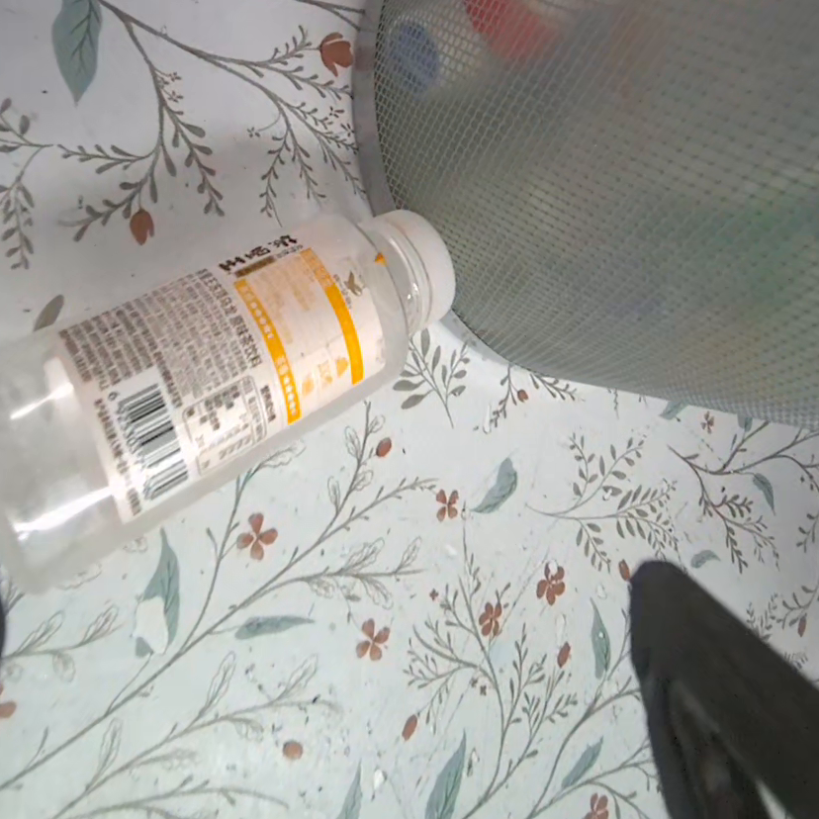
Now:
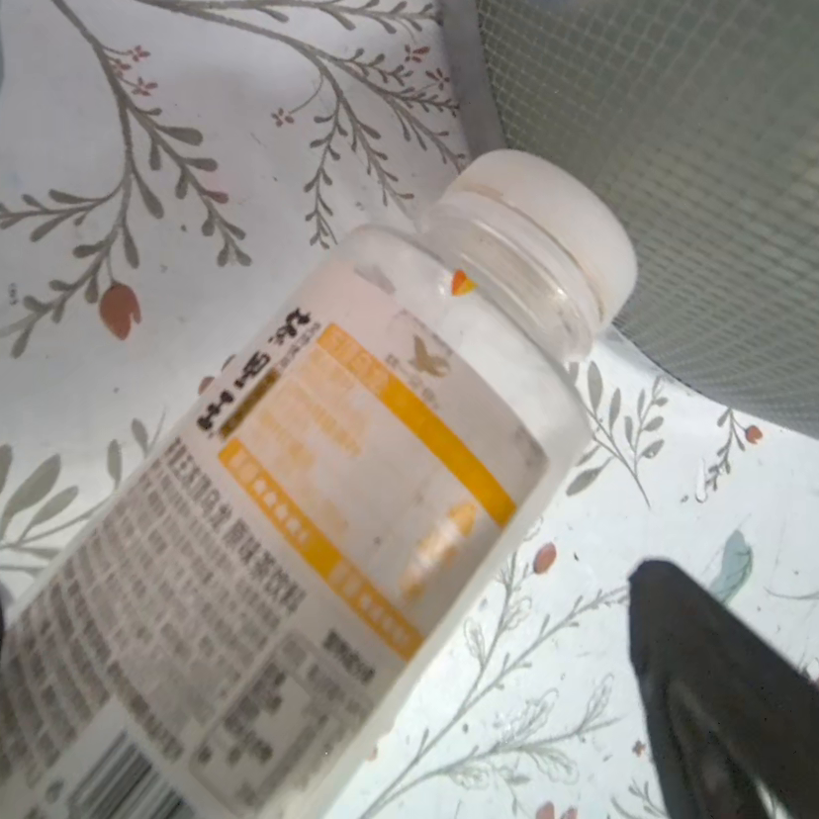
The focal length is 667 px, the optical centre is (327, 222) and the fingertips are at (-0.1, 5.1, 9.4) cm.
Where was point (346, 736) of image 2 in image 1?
[251, 442]
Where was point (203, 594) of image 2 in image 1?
[213, 340]
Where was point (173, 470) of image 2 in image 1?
[203, 281]
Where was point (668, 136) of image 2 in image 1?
[468, 175]
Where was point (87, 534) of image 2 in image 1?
[141, 297]
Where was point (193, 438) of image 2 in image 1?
[217, 271]
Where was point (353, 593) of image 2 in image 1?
[282, 374]
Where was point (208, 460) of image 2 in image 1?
[226, 283]
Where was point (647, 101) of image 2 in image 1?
[458, 154]
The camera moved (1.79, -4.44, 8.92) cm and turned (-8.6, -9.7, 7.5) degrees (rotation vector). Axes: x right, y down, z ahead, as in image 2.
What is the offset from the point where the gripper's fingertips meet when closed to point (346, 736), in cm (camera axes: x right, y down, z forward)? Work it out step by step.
In image 1: (251, 442)
Lens distortion: small
With the camera's turn undone = (251, 442) rotated by (8.6, 9.7, -7.5) degrees = (387, 336)
Parallax in y = 336 - 736 = -400 px
Pixels from centre = 336 - 222 = 114 px
Depth = (focal length · move down - pixels from centre · move ahead) / parallax = (667 · (-4.44) - 114 · 8.92) / (-400) = (-2961.48 - 1016.88) / (-400) = -3978.36 / (-400) = 9.9 cm
Right of the camera ≈ 0.3 cm
Down from the camera ≈ 7.2 cm
From the fingertips = (right, down, depth) - fingertips = (0.3, 7.2, 9.9) - (-0.1, 5.1, 9.4) = (0.4, 2.1, 0.5) cm
Is that point where the fingertips would close? no
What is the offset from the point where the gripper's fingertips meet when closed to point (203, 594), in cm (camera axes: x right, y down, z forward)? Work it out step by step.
In image 1: (213, 340)
Lens distortion: small
With the camera's turn undone = (213, 340) rotated by (8.6, 9.7, -7.5) degrees = (337, 244)
Parallax in y = 244 - 594 = -350 px
Pixels from centre = 244 - 222 = 22 px
Depth = (focal length · move down - pixels from centre · move ahead) / parallax = (667 · (-4.44) - 22 · 8.92) / (-350) = (-2961.48 - 196.24) / (-350) = -3157.72 / (-350) = 9.0 cm
Right of the camera ≈ -1.7 cm
Down from the camera ≈ 4.7 cm
From the fingertips = (right, down, depth) - fingertips = (-1.7, 4.7, 9.0) - (-0.1, 5.1, 9.4) = (-1.6, -0.4, -0.4) cm
Is that point where the fingertips would close? yes
